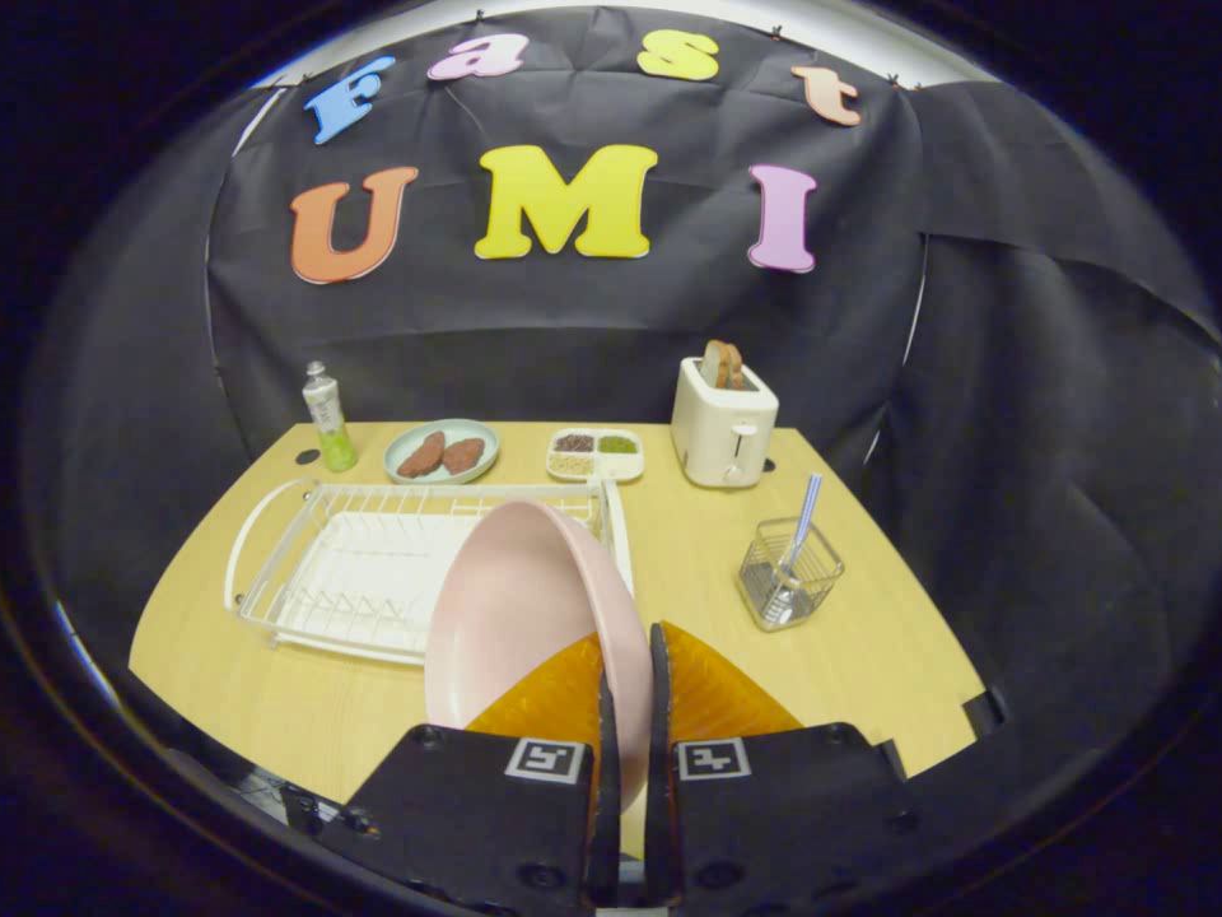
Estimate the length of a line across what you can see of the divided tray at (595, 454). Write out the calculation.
Real span ≈ 16.0 cm
Edges: (546, 455), (643, 455)
Apparent span = 643 - 546 = 97 px
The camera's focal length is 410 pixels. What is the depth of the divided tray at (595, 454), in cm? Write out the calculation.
Depth = focal length * real span / apparent span = 410 * 16.0 / 97 = 67.6 cm
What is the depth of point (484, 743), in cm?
6.1
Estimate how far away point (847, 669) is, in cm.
33.6
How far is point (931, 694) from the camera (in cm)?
28.0
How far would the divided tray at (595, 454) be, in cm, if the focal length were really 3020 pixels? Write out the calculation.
Depth = focal length * real span / apparent span = 3020 * 16.0 / 97 = 498.1 cm
